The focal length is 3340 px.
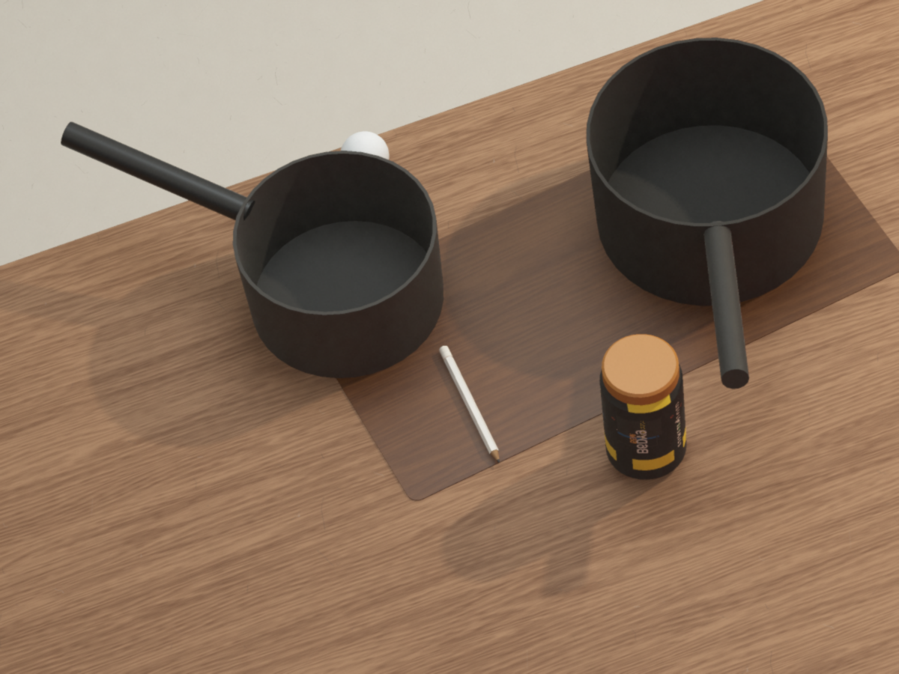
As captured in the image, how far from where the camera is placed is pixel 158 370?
2813 millimetres

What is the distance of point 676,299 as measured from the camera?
9.191 ft

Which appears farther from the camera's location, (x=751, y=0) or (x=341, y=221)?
(x=751, y=0)

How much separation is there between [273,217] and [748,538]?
498mm

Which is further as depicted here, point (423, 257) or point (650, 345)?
point (423, 257)

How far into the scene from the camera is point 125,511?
8.970 ft

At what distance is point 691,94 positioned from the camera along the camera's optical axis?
9.423 feet

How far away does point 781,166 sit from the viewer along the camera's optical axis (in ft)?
9.424

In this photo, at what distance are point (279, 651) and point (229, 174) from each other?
129.8 cm

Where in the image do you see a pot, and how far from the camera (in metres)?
(318,252), 2.863 metres

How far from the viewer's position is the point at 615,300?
281.1 cm

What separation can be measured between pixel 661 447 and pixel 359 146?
41.3 centimetres

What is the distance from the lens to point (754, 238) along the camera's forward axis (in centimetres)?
272.9

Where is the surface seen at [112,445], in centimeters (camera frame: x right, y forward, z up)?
(-28.0, 277.3, -9.0)

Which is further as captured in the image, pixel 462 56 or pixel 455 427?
pixel 462 56

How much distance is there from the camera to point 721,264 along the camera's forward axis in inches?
105.14

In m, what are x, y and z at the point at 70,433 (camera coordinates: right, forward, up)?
(-0.316, 2.783, -0.081)

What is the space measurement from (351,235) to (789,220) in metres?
0.387
